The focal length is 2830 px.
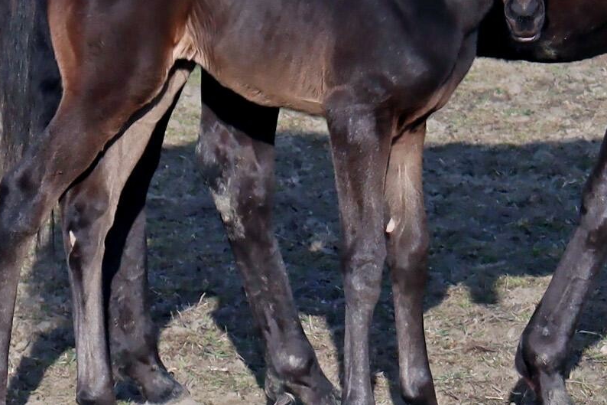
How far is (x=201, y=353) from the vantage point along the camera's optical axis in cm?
1120

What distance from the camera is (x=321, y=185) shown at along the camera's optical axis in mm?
15124

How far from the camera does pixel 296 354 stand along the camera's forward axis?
986 centimetres

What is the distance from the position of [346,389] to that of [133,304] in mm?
1741

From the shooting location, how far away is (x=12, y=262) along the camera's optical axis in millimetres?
8940

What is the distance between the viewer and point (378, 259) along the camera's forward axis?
29.3ft

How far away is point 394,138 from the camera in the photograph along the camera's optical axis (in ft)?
30.5

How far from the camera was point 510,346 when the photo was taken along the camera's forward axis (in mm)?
11246

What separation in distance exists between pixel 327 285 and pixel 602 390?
2.37 m

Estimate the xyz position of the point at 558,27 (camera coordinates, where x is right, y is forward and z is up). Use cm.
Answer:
(94, 1040, 64)

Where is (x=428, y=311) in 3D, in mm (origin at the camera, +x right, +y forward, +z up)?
(529, 11996, -459)

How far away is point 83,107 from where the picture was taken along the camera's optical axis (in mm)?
8772

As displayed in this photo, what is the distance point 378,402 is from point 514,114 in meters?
7.34

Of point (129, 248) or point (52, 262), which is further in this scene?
point (52, 262)

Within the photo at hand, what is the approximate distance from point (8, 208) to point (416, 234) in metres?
1.39

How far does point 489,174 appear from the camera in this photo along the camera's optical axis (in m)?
15.5

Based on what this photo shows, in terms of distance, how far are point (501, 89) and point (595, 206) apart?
26.6ft

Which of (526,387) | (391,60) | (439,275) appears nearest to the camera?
(391,60)

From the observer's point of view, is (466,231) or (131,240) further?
(466,231)

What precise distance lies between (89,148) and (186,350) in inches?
99.8

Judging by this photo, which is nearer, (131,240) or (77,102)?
(77,102)

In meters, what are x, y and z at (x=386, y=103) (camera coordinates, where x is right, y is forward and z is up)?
(0.26, 8.76, 0.31)

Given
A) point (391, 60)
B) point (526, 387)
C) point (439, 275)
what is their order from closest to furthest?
1. point (391, 60)
2. point (526, 387)
3. point (439, 275)
